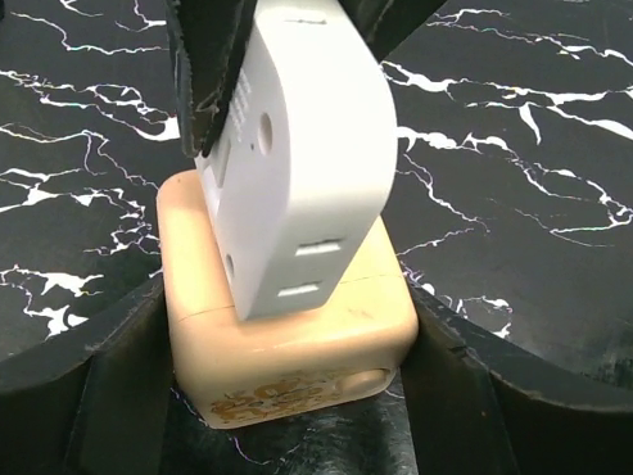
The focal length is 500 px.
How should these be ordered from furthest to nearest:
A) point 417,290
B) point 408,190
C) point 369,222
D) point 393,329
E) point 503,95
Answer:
point 503,95 → point 408,190 → point 417,290 → point 393,329 → point 369,222

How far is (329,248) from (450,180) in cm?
15.4

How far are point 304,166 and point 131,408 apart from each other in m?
0.065

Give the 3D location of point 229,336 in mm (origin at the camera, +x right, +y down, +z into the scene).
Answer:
(-18, 21, 105)

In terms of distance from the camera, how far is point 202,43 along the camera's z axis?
7.1cm

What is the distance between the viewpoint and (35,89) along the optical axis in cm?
22.7

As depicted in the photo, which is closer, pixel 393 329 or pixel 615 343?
pixel 393 329

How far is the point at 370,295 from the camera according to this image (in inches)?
4.38

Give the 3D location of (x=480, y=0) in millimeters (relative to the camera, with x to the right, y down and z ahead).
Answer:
(89, -129, 271)

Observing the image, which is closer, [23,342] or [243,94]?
[243,94]

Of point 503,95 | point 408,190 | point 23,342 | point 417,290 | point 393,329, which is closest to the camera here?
point 393,329

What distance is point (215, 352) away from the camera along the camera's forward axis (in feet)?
0.340

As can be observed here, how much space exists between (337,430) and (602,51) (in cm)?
23.2

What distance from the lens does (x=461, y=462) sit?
0.301 ft

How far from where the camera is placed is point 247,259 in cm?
8.7

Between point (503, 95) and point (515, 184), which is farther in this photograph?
point (503, 95)

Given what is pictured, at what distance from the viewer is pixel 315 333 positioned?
0.350 ft

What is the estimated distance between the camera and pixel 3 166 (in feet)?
0.683

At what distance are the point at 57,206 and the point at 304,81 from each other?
17.4 cm

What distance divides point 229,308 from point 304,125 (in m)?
0.056

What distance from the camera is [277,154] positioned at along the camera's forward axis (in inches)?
2.66

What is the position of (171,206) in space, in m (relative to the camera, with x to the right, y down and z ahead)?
(-0.036, -0.008, 0.122)

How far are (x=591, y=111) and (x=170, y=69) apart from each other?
203 millimetres
